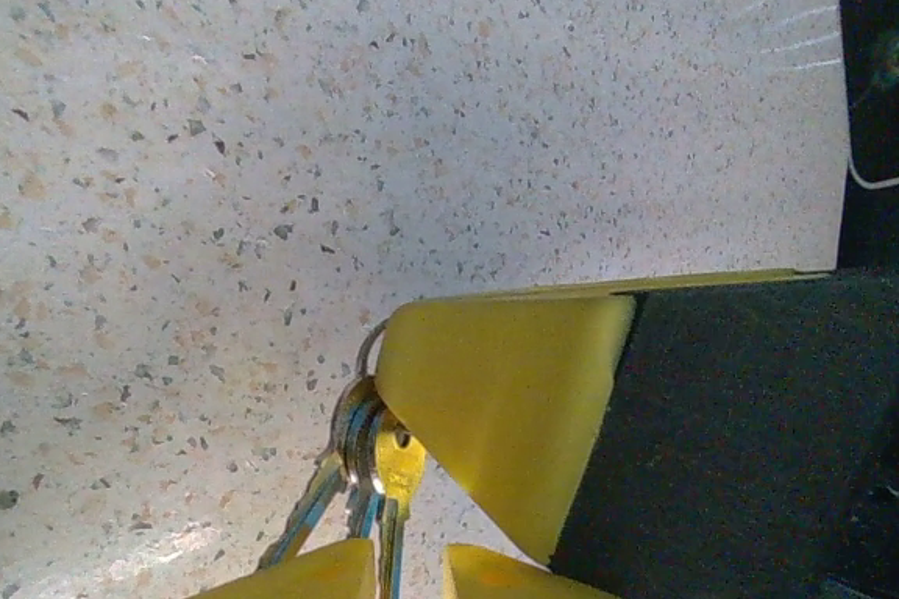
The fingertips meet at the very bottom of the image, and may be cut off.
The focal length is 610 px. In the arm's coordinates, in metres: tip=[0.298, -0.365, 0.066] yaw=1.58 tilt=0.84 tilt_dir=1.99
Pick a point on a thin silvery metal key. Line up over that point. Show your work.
Thin silvery metal key: pixel (390, 548)
Where the gripper would land: (234, 483)
Error right in the image ≈ 0.004 m
Error up in the image ≈ 0.000 m
Image right, in the arm's axes = (cos(yaw), sin(yaw)) = (cos(1.58), sin(1.58)) = (-0.009, 1.000)
Image up, in the arm's axes = (-sin(yaw), cos(yaw)) = (-1.000, -0.009)
Move = error right · image right + error up · image up = 0.004 · (-0.009, 1.000) + 0.000 · (-1.000, -0.009) = (0.000, 0.004) m
New position = tip + move = (0.298, -0.365) + (0.000, 0.004) = (0.298, -0.361) m
Distance to move = √(0.000² + 0.004²) = 0.004 m
Lined up already (within 0.02 m)? 0.004 < 0.02, so yes
